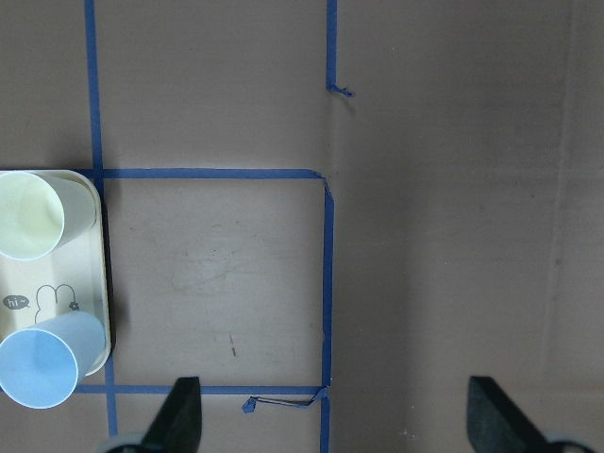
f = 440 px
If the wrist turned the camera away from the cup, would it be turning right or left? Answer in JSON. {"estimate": "right"}
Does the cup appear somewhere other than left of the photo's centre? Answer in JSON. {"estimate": "no"}
